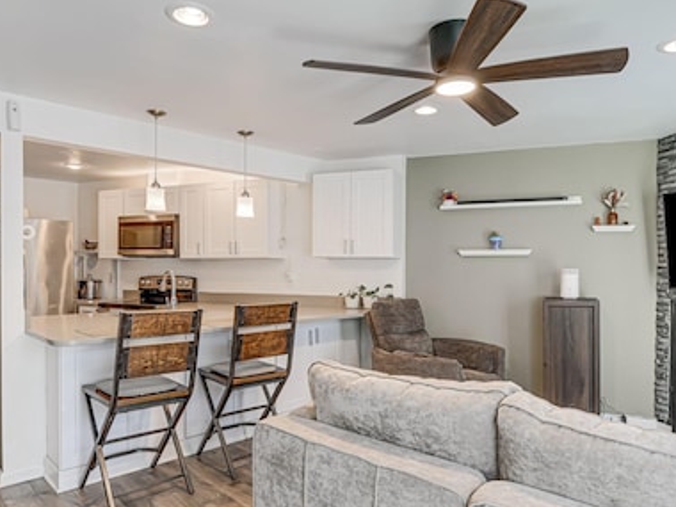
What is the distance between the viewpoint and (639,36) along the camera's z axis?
240 cm

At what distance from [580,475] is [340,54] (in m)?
2.13

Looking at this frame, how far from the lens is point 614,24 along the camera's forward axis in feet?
7.49

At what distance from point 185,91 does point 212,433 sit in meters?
2.28

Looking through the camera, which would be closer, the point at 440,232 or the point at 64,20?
the point at 64,20

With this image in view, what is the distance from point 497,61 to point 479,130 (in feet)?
4.73

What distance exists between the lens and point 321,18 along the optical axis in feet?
7.47

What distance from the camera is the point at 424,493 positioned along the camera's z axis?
4.68ft

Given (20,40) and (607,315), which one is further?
(607,315)

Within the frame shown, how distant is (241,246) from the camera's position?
5415mm

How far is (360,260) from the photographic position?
5.20 m

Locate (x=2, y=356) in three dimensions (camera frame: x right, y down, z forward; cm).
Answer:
(-203, 63, 326)

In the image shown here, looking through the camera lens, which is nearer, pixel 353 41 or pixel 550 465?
pixel 550 465

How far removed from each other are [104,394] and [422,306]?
2.98 m

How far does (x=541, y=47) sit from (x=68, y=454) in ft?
11.3

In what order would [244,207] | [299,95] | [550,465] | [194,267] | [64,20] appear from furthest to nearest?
[194,267], [244,207], [299,95], [64,20], [550,465]

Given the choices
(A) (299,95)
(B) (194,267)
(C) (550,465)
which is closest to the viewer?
(C) (550,465)

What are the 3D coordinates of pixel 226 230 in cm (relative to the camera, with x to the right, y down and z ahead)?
(-113, -23, 549)

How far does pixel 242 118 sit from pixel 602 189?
9.79ft

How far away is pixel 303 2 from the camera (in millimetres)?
2152

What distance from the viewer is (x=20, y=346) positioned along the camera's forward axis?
3293 mm

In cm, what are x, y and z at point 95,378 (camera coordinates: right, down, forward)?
(-151, 79, 333)

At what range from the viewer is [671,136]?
161 inches
